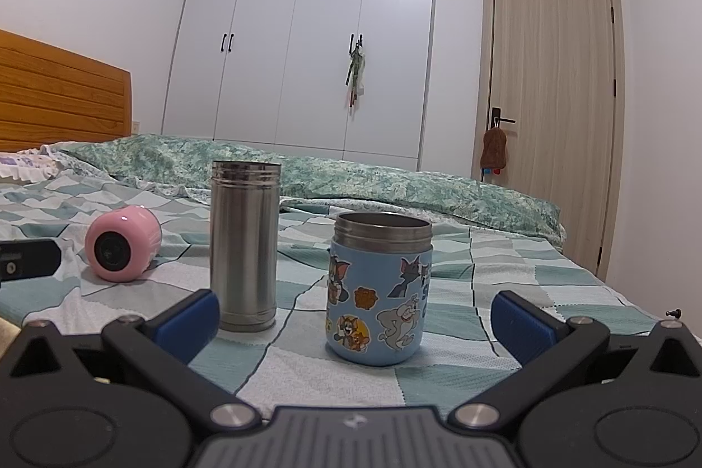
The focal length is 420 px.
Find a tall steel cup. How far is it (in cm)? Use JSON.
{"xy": [245, 243], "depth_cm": 33.8}
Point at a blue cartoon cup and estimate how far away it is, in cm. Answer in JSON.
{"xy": [378, 288], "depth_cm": 29.6}
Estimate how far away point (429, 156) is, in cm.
232.3
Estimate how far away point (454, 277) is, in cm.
59.2
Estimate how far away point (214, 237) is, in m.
0.35
